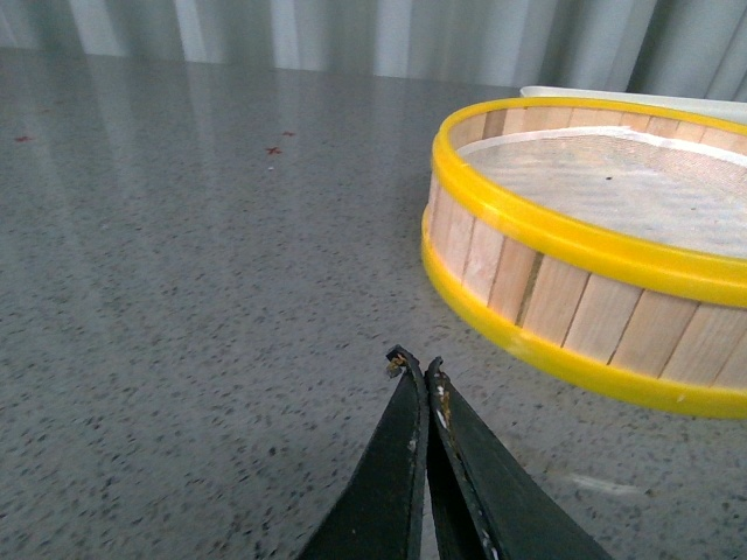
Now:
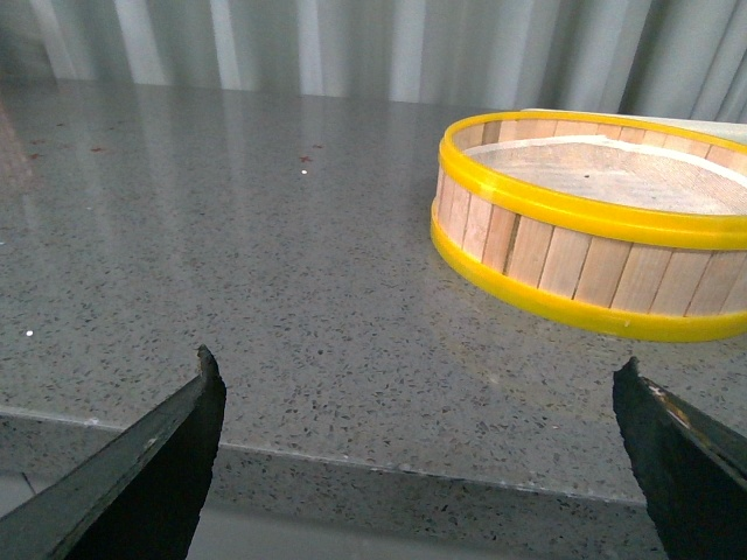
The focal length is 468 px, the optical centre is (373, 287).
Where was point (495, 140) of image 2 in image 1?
[499, 133]
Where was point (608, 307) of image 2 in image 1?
[657, 377]
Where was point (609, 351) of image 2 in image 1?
[659, 437]
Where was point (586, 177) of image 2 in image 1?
[608, 180]
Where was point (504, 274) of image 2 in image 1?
[518, 325]
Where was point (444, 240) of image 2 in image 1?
[438, 269]
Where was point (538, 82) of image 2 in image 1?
[540, 52]
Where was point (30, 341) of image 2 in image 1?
out of view
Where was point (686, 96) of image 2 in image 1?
[705, 69]
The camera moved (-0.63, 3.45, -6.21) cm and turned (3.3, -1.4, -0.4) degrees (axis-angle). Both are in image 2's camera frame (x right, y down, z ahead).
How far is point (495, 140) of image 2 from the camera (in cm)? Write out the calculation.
In image 1: (499, 133)
Lens distortion: small
Corrected for the turn = (499, 133) rotated by (-3.3, 1.4, 0.4) degrees = (510, 162)
Shift in y = 162 - 140 = 22 px
Pixels from centre = 162 - 287 = -125 px
Depth = (focal length * move down - pixels from centre * move ahead) / shift = (468 * 3.45 - (-125) * (-6.21)) / 22 = (1614.6 - 776.25) / 22 = 838.35 / 22 = 38.1 cm
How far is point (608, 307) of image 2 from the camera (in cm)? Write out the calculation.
In image 1: (657, 377)
Lens distortion: small
Corrected for the turn = (657, 377) rotated by (-3.3, 1.4, 0.4) degrees = (676, 409)
Shift in y = 409 - 307 = 102 px
Pixels from centre = 409 - 287 = 122 px
Depth = (focal length * move down - pixels from centre * move ahead) / shift = (468 * 3.45 - 122 * (-6.21)) / 102 = (1614.6 - (-757.62)) / 102 = 2372.22 / 102 = 23.3 cm
